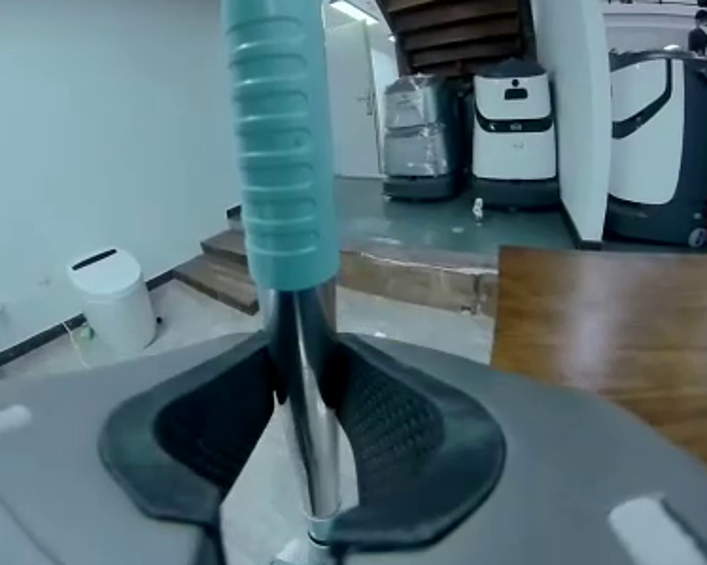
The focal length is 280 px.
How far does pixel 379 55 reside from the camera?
2772mm

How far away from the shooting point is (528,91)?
149.6 centimetres

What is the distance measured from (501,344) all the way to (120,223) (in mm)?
2275

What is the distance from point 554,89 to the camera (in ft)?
5.23

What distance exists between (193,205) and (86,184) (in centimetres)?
91.5

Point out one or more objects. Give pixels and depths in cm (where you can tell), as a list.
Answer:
- shiny metal pole (309, 429)
- teal ribbed grip (276, 97): 5.9 cm

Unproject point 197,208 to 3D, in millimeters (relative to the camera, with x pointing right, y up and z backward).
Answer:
(-1349, 582, -2188)

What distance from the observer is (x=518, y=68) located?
4.784 ft

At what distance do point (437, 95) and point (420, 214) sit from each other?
982mm

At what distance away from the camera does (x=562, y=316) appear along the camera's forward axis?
18.66 inches

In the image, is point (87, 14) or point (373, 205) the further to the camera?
point (373, 205)

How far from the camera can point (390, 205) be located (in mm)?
2417

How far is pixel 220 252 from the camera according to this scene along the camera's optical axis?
2185 mm

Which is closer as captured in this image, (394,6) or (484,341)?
(484,341)

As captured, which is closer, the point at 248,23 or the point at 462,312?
the point at 248,23

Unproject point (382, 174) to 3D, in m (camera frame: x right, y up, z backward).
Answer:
(0.390, 1.303, -3.364)

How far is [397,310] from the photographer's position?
1722 millimetres

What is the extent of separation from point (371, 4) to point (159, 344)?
435.7cm
